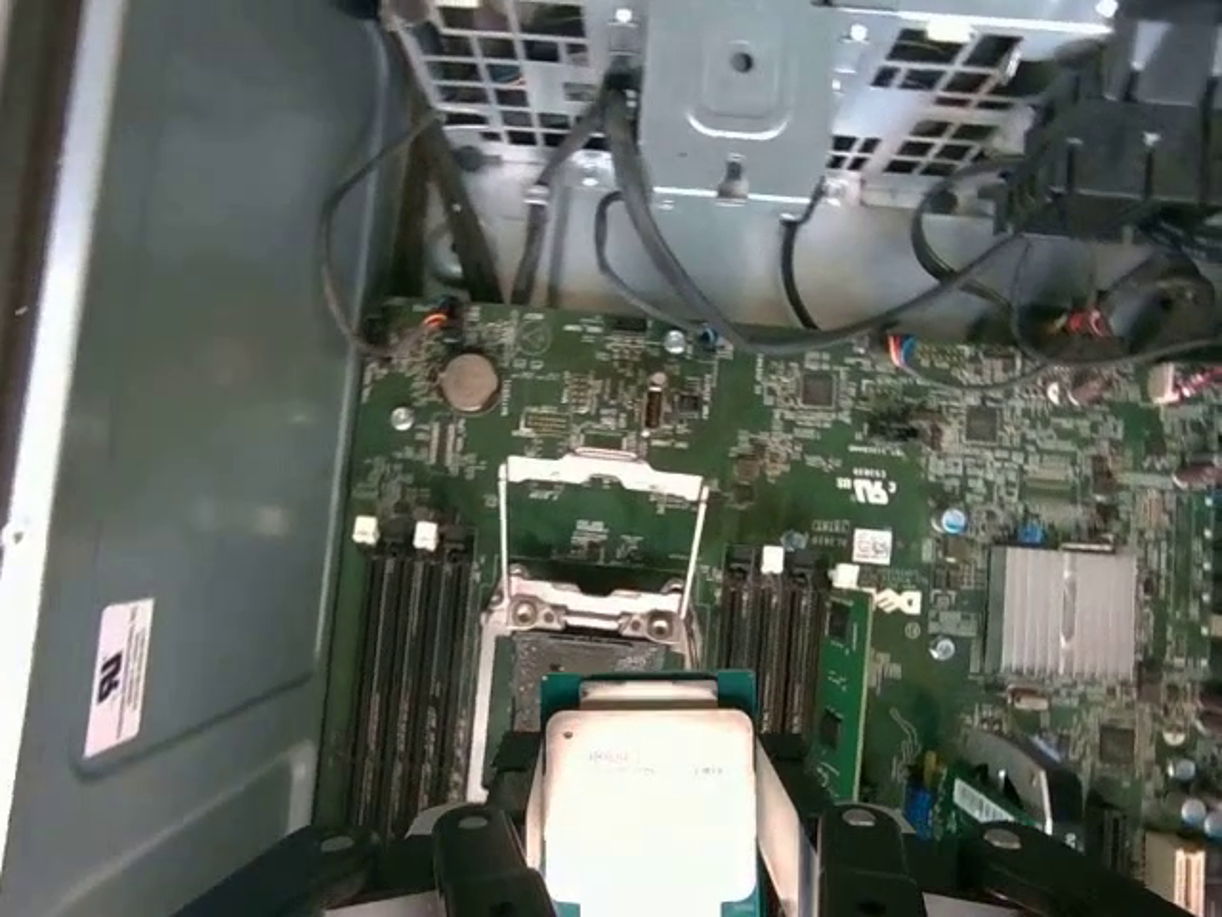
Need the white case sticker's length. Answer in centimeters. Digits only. 3.0
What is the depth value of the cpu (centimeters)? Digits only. 15.3
